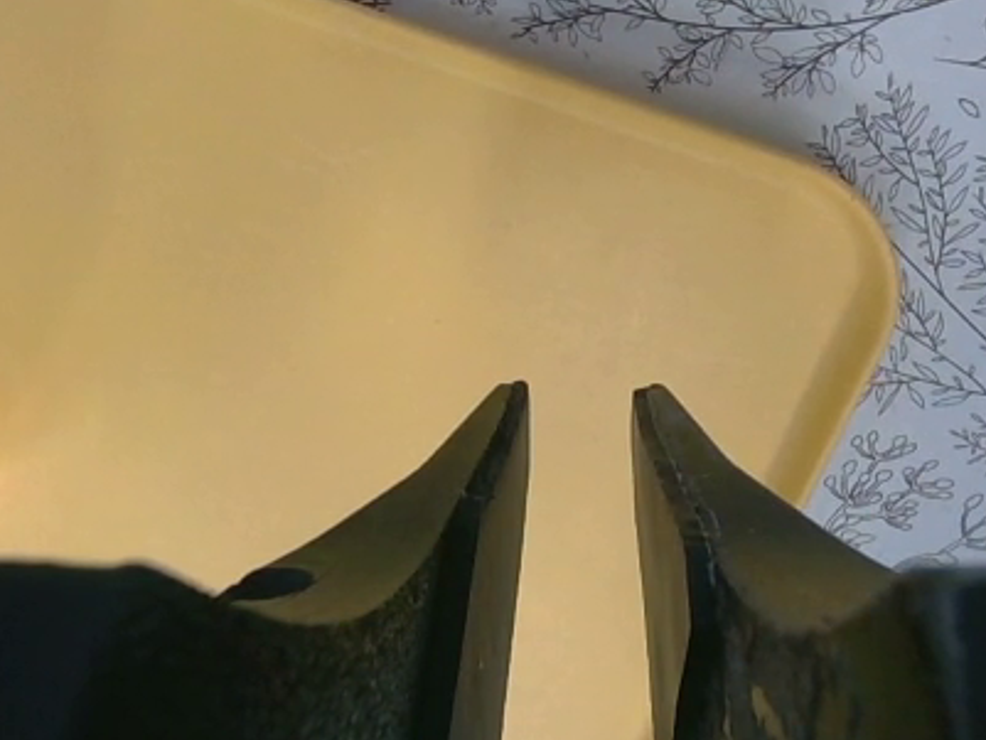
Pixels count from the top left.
[request] Checking alignment with the yellow tray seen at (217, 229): does the arm go left or right?
[reply] Left.
[request] How far forward, along the gripper's axis, is the yellow tray from the tips of the jaws, in inches?
[reply] 3.2 inches.
